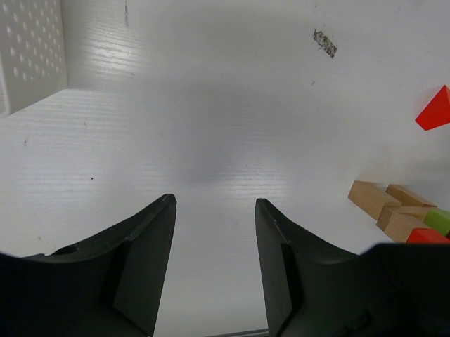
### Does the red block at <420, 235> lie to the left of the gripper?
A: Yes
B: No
B

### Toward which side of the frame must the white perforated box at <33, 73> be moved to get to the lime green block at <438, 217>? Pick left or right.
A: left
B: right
B

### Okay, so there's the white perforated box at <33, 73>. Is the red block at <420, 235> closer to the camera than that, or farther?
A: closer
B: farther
B

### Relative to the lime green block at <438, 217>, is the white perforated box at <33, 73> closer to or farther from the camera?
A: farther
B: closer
B

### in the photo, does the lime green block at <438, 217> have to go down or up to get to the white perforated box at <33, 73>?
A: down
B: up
B

